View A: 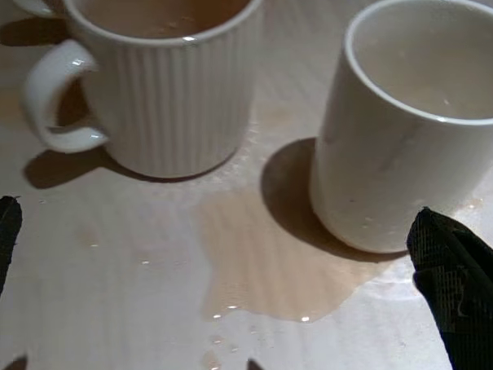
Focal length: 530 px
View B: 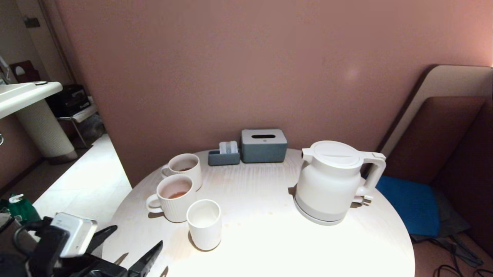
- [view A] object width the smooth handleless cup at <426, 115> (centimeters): 7.9
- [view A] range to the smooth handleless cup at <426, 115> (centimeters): 19.5
